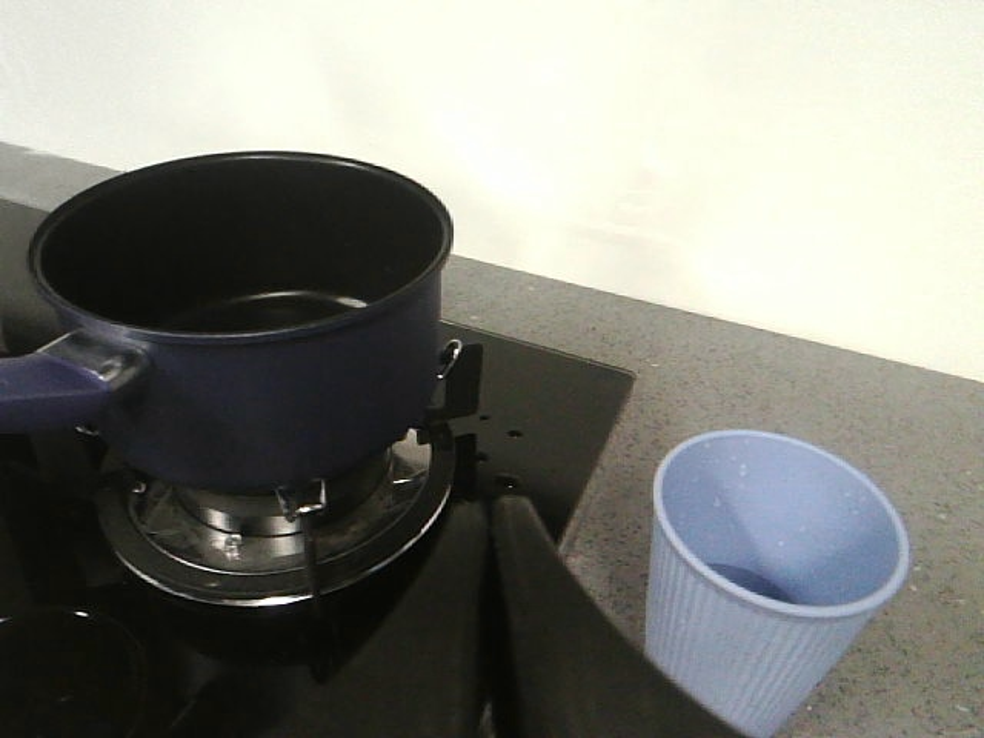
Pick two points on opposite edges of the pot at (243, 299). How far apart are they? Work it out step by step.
True span ≈ 14.6 cm
Opposite edges: (47, 299), (437, 340)
Span in the image = √((437 − 47)² + (340 − 299)²) = 392 px
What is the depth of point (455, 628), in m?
0.08
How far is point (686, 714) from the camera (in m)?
0.06
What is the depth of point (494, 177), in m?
0.56
